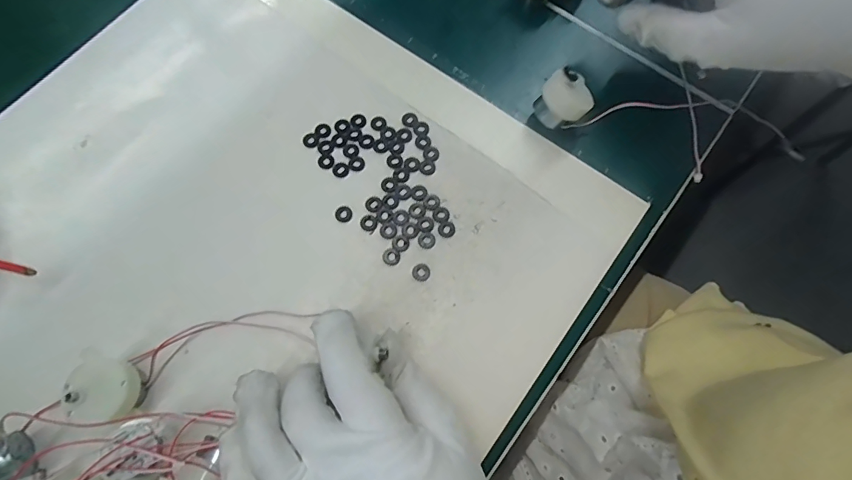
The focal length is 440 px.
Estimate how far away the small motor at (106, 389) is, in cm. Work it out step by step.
Edges: (62, 387), (142, 387)
Real span: about 4.2 cm
Span in the image = 142 - 62 = 80 px
Depth = focal length * real span / span in the image = 440 * 4.2 / 80 = 23.1 cm
